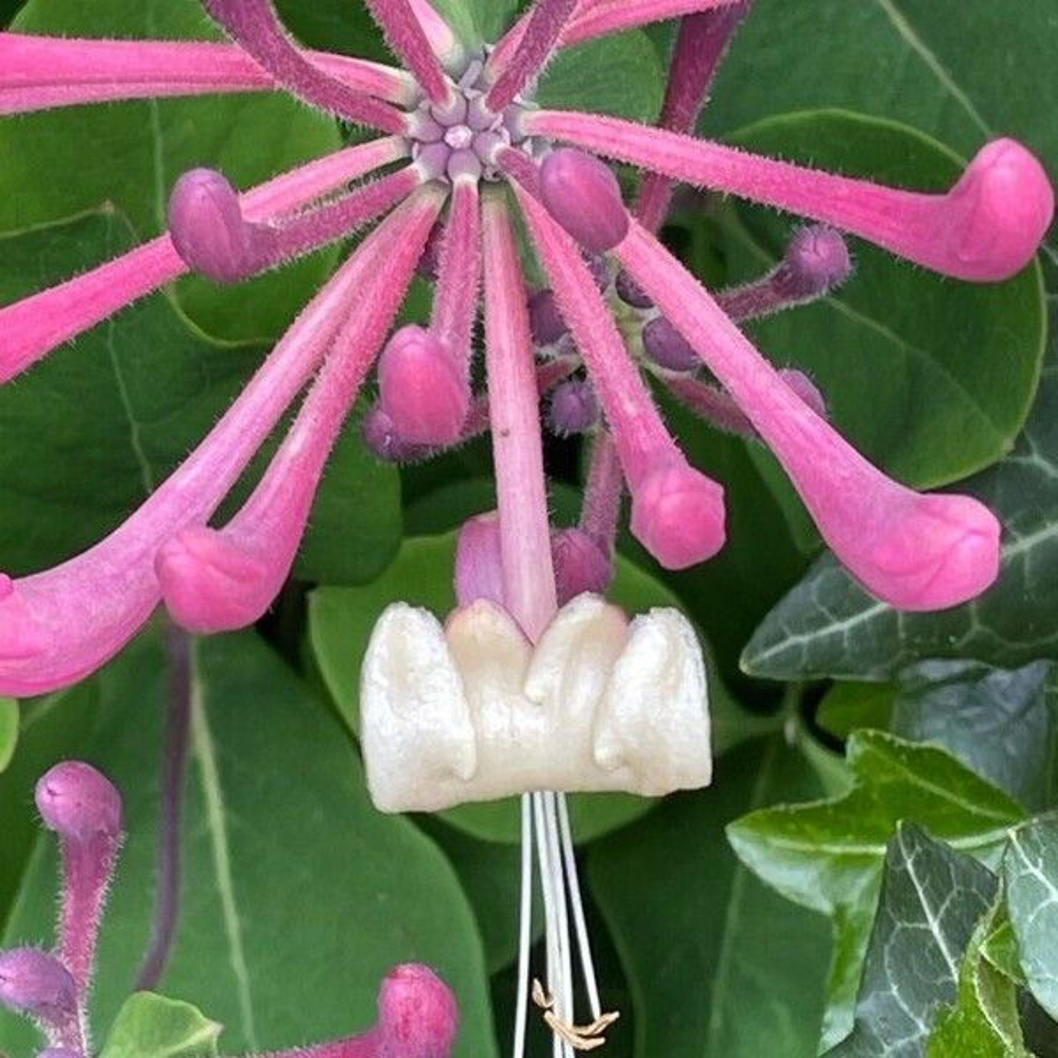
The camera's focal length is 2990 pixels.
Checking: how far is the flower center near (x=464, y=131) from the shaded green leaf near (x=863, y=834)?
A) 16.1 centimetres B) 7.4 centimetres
B) 7.4 centimetres
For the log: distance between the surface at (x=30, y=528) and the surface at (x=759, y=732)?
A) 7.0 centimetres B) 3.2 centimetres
A) 7.0 centimetres
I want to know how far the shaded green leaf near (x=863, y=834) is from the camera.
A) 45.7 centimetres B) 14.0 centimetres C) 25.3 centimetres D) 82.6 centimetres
C) 25.3 centimetres
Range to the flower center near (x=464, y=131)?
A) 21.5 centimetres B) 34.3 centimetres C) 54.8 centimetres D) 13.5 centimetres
A) 21.5 centimetres
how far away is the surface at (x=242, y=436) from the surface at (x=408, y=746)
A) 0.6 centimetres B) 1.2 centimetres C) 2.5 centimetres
C) 2.5 centimetres
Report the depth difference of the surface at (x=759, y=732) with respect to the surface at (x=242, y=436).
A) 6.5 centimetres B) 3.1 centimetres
A) 6.5 centimetres
